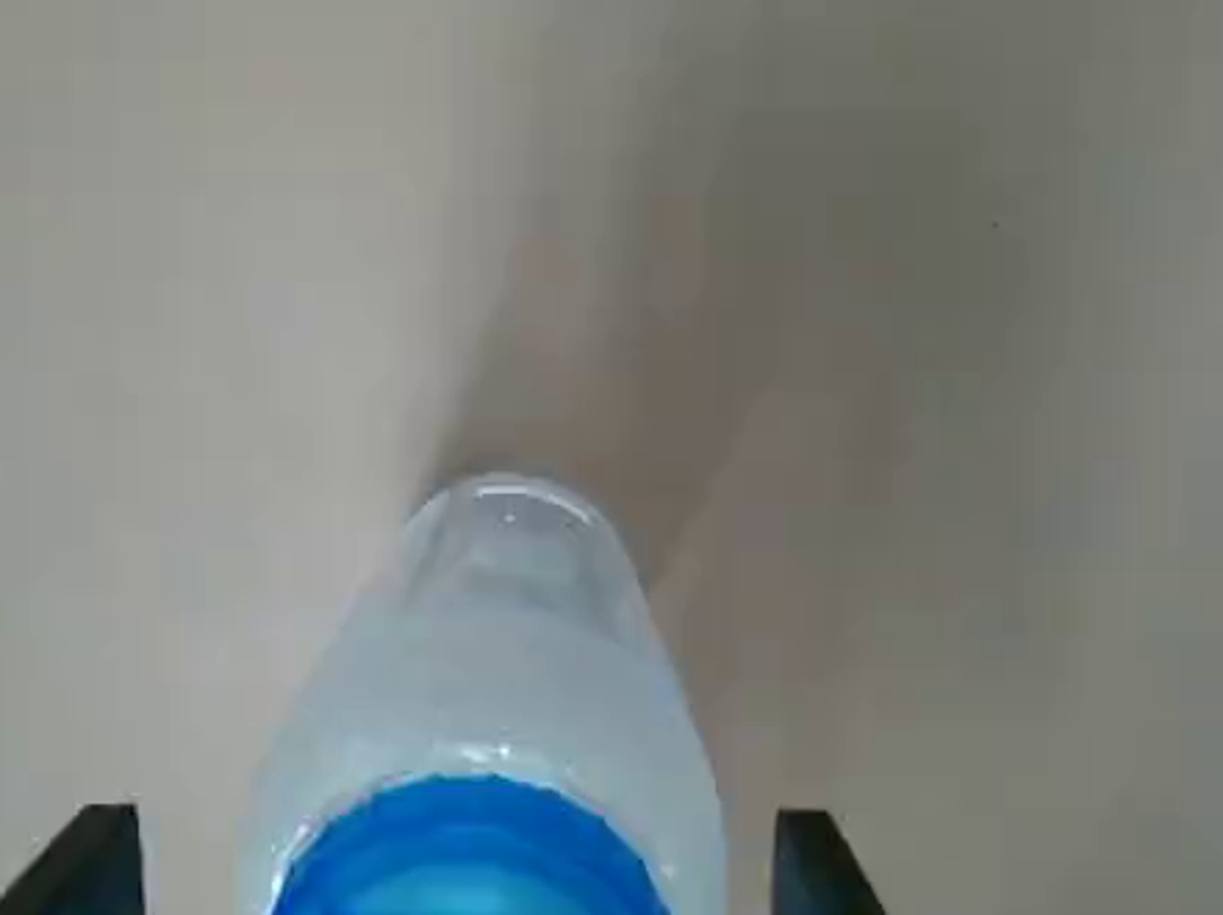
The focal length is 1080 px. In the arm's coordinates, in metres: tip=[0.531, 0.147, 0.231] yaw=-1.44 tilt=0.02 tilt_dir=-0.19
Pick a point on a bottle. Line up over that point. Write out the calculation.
Bottle: pixel (481, 855)
Spot straight below the gripper: (463, 824)
Error right in the picture ≈ 0.003 m
Error up in the picture ≈ 0.002 m
Picture right, in the arm's axes = (cos(yaw), sin(yaw)) = (cos(-1.44), sin(-1.44)) = (0.130, -0.991)
Picture up, in the arm's axes = (-sin(yaw), cos(yaw)) = (0.991, 0.130)
Move = error right * picture right + error up * picture up = 0.003 * (0.130, -0.991) + 0.002 * (0.991, 0.130) = (0.002, -0.003) m
New position = tip + move = (0.531, 0.147) + (0.002, -0.003) = (0.533, 0.144) m
Distance to move = sqrt(0.002^2 + (-0.003)^2) = 0.004 m
Already lined up (within 0.02 m)? 0.004 < 0.02, so yes
